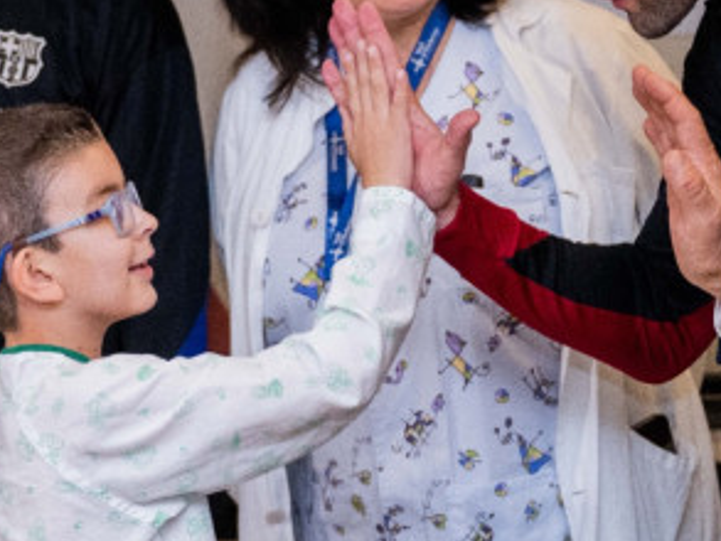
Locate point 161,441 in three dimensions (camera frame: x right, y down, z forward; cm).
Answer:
(-21, 18, 193)

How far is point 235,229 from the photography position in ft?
8.36

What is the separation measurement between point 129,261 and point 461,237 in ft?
1.35

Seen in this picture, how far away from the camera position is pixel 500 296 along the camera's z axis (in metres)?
2.28

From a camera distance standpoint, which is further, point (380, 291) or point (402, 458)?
point (402, 458)

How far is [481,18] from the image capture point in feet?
8.28

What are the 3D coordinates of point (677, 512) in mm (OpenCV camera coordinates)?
(426, 325, 2506)

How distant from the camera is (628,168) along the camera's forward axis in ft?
8.19

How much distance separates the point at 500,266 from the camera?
2259mm

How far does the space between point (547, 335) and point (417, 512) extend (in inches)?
11.1

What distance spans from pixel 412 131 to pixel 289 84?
17.4 inches

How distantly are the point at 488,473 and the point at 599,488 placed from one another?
0.14m

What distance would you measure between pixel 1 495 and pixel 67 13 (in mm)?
800

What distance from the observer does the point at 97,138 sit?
213cm

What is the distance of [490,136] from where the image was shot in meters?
2.46

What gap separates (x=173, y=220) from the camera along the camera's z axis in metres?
2.54

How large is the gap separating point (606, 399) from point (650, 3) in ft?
1.73

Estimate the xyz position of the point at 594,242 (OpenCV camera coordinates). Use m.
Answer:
(0.30, -0.04, 2.40)

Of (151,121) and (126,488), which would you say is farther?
(151,121)

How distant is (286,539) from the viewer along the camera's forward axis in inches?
97.2

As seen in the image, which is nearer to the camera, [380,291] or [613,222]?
[380,291]
